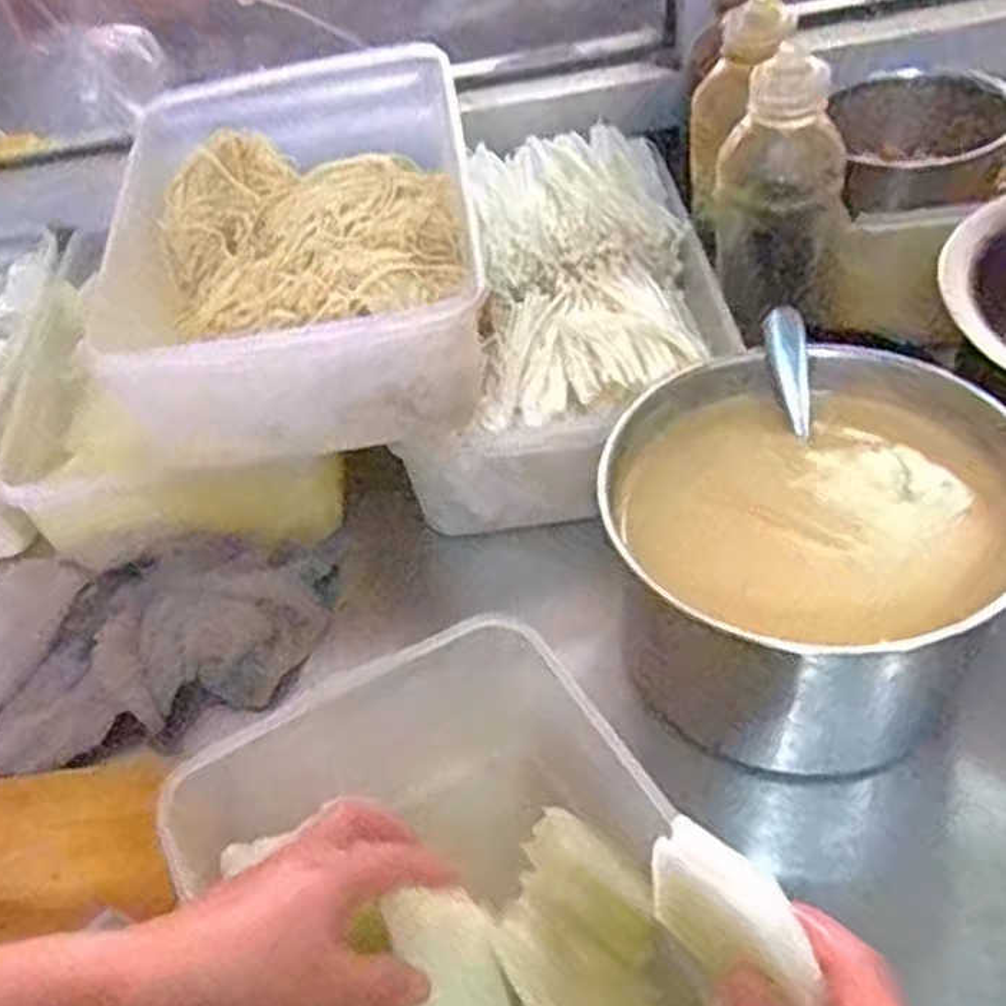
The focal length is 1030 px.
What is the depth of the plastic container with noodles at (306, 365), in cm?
67.1
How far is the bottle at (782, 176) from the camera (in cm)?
60.2
